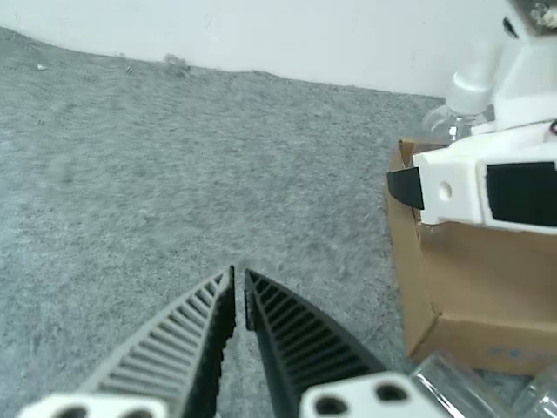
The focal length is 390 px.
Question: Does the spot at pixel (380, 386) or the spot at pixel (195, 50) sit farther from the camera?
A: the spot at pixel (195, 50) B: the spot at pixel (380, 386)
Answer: A

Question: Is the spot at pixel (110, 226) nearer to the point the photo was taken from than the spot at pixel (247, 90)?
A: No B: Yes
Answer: B

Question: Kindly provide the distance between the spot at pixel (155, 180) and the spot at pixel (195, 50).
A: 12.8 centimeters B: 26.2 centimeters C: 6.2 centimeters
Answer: B

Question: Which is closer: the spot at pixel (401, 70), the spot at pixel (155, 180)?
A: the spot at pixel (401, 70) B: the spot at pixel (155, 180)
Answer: B

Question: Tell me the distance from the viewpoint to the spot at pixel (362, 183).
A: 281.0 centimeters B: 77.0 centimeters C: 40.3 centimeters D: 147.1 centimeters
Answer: C

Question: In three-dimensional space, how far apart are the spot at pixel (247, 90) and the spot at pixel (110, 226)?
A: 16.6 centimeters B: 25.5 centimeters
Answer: B

